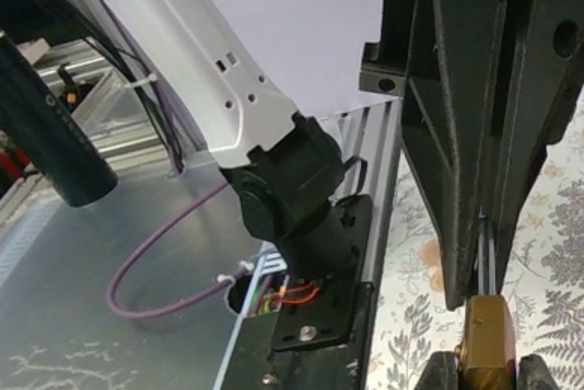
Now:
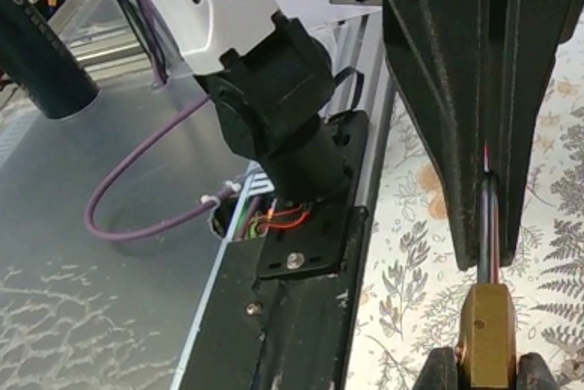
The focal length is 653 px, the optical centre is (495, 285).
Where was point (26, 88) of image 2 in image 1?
[51, 178]
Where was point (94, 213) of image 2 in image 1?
[115, 292]
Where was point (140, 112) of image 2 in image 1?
[158, 199]
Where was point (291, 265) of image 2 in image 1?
[303, 337]
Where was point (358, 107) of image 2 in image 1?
[363, 191]
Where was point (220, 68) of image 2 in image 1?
[247, 162]
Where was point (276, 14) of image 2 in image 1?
[295, 114]
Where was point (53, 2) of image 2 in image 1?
[72, 99]
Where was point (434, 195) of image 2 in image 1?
[435, 269]
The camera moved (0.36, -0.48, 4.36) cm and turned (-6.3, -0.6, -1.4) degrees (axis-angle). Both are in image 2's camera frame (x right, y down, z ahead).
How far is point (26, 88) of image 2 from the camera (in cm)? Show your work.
Same point in image 1: (51, 178)
Lens distortion: too large to triangulate
Depth by eye ≈ 74.4 cm
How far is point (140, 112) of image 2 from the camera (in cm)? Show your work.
Same point in image 1: (158, 199)
Lens distortion: small
Corrected for the turn = (158, 199) rotated by (6.3, 0.6, 1.4) degrees = (163, 117)
Parallax in x = 163 - 140 = 23 px
Pixels from centre = 163 - 495 = -332 px
Depth = (focal length × move right - pixels from centre × move ahead) / parallax = (653 × 0.36 - (-332) × 4.36) / 23 = (235.08 - (-1447.52)) / 23 = 1682.6 / 23 = 73.2 cm
